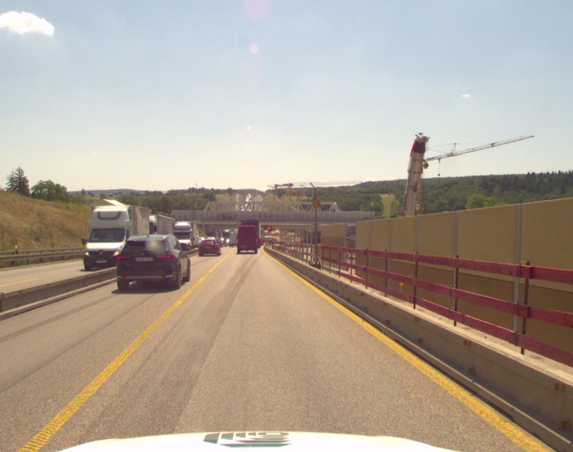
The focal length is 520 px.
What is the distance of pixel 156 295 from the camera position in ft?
44.8

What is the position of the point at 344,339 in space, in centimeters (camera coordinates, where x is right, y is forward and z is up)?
(80, 771, -165)

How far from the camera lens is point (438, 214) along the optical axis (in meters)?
24.4

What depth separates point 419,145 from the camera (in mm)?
44597

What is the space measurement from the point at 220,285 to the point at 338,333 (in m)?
8.85

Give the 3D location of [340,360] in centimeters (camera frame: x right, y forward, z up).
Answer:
(61, 640, -162)

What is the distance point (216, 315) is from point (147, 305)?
2.28 m

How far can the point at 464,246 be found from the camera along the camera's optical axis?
21.4 metres

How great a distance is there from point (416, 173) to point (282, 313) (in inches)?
1477

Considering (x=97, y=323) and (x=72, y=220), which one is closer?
(x=97, y=323)

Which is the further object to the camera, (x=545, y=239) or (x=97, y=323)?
(x=545, y=239)

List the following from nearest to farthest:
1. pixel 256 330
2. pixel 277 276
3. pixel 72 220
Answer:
1. pixel 256 330
2. pixel 277 276
3. pixel 72 220

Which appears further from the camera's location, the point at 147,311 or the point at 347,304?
the point at 347,304

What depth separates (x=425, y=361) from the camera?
6.48 m

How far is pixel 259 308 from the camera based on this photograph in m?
11.0

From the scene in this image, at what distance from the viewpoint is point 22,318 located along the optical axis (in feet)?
31.2

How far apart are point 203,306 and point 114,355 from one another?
483 centimetres

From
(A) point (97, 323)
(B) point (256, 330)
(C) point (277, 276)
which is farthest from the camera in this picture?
(C) point (277, 276)

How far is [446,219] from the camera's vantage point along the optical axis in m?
23.4

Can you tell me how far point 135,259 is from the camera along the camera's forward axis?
46.0 feet

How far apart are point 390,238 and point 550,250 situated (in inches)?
653

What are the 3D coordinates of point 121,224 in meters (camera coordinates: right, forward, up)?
(-8.60, 26.13, 0.09)

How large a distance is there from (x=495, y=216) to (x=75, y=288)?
553 inches
